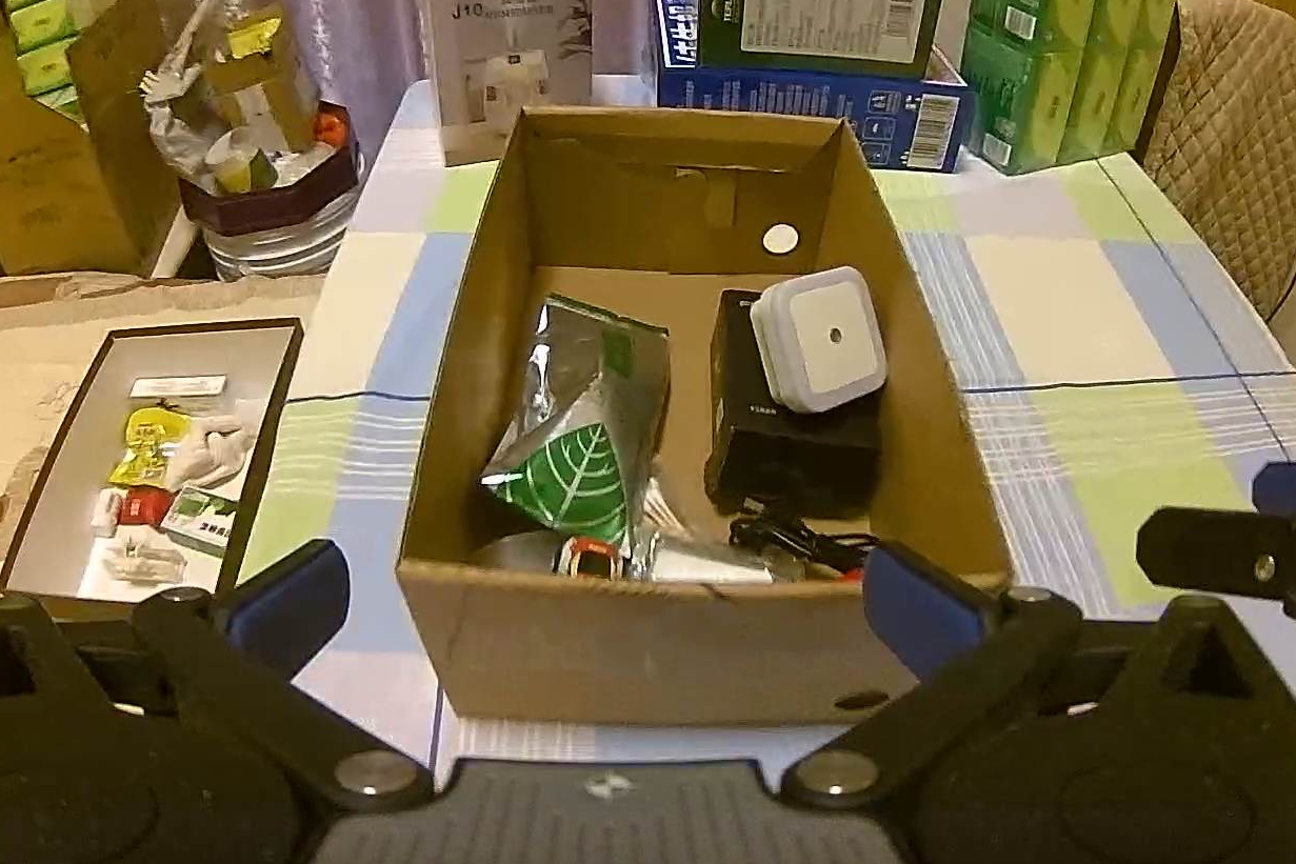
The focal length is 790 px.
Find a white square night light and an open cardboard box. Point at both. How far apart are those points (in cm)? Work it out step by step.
White square night light: pixel (821, 339), depth ≈ 36.0 cm
Open cardboard box: pixel (682, 639), depth ≈ 25.9 cm
Difference in the image plane ≈ 12.9 cm
Depth difference = 36.0 - 25.9 = 10.1 cm
Distance = sqrt(difference in the image plane^2 + depth difference^2) = sqrt(12.9^2 + 10.1^2) = 16.4 cm
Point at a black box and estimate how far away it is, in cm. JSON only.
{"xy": [788, 444], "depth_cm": 37.1}
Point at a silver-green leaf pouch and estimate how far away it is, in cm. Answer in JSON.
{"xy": [582, 444], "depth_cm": 38.5}
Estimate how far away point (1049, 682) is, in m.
0.07
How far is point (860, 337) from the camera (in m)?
0.37
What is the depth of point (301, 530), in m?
0.41
